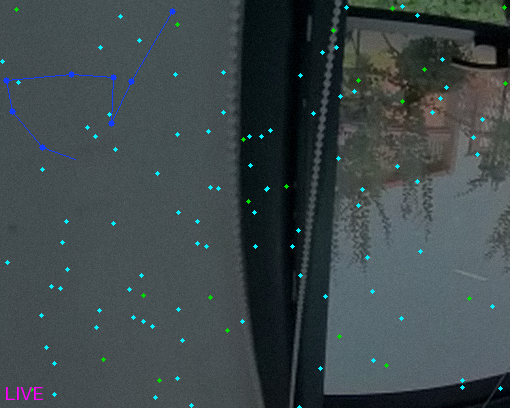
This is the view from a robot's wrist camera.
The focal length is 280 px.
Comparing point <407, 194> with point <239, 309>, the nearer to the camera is point <239, 309>.
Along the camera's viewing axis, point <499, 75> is 34.9 centimetres out.
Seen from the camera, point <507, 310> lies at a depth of 45.8 centimetres.
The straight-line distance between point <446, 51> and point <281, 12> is 38.0 centimetres.
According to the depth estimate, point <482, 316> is 47.1 centimetres from the camera.
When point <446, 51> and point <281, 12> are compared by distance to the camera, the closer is point <281, 12>.
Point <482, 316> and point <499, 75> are 48.6 centimetres apart.
